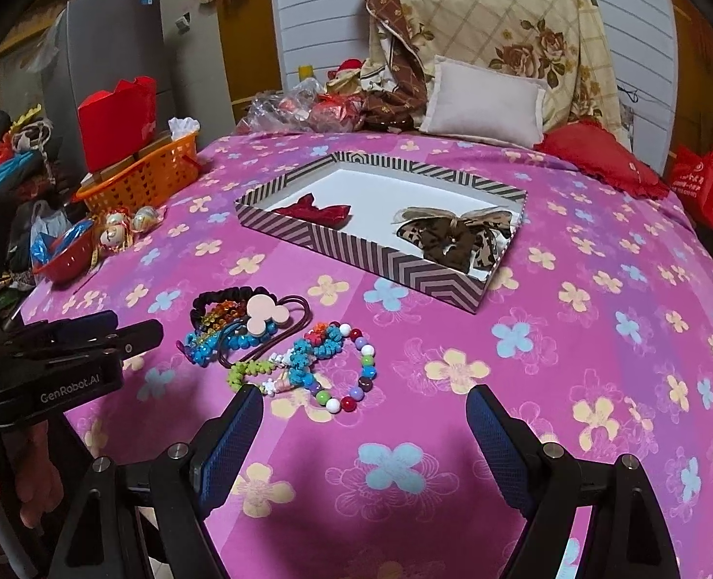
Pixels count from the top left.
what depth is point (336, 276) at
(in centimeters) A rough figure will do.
about 29 cm
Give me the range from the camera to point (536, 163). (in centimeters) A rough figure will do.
about 53 cm
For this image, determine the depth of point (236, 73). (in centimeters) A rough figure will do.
about 115 cm
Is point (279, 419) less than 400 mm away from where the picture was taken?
yes
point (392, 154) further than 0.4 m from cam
yes
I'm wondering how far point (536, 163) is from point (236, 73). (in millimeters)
about 1437 mm
